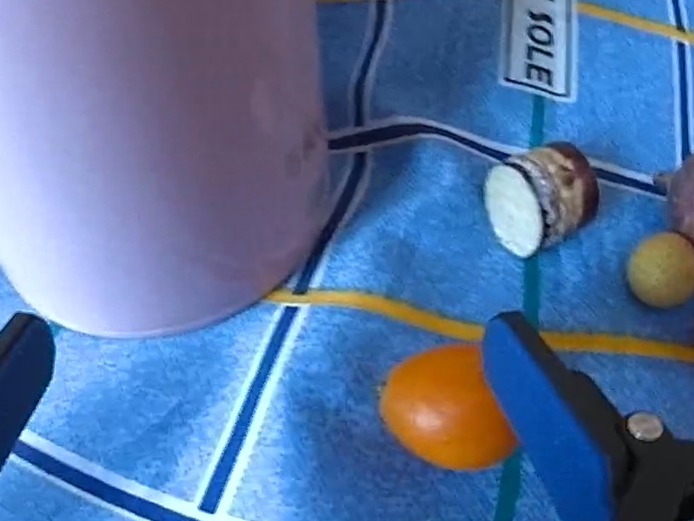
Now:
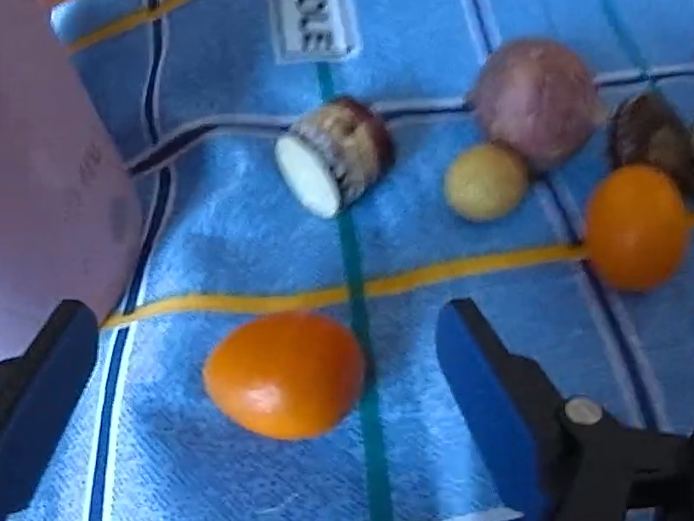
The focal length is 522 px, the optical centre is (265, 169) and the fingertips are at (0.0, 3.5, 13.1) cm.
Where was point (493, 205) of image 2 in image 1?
[665, 294]
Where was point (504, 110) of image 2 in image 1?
out of view
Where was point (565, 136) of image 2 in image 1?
out of view
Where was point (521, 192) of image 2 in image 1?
[692, 291]
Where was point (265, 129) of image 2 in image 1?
[474, 147]
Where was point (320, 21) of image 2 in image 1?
[545, 56]
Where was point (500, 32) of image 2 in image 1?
out of view
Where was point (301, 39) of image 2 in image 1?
[524, 68]
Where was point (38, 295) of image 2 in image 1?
[226, 250]
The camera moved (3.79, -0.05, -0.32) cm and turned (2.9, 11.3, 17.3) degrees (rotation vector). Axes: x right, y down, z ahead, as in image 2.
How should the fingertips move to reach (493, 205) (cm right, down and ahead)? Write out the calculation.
In image 1: (665, 294)
Lens distortion: too large to triangulate
Depth ≈ 15.4 cm
Right of the camera ≈ 7.2 cm
Down from the camera ≈ 1.1 cm
From the fingertips = (right, down, depth) − fingertips = (7.2, 1.1, 15.4) − (0.0, 3.5, 13.1) = (7.2, -2.4, 2.3) cm
Between the fingers? no
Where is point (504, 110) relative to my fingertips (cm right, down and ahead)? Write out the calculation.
In image 1: out of view, so can't triangulate
Depth ≈ 15.7 cm
Right of the camera ≈ 7.8 cm
Down from the camera ≈ -1.9 cm
From the fingertips = (right, down, depth) − fingertips = (7.8, -1.9, 15.7) − (0.0, 3.5, 13.1) = (7.8, -5.4, 2.6) cm
Between the fingers? no
